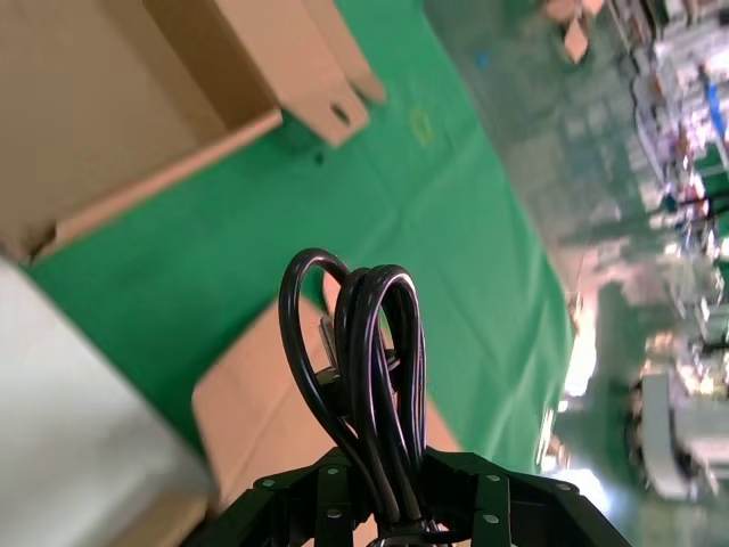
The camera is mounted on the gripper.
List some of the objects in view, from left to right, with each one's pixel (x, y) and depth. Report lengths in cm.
1. open cardboard box: [106, 106]; 27.8 cm
2. brown cardboard piece: [172, 519]; 21.2 cm
3. brown cardboard piece: [253, 421]; 25.8 cm
4. brown cardboard piece: [291, 51]; 38.1 cm
5. brown cardboard piece: [328, 19]; 45.7 cm
6. brown cardboard piece: [330, 287]; 37.3 cm
7. brown cardboard piece: [575, 40]; 375.3 cm

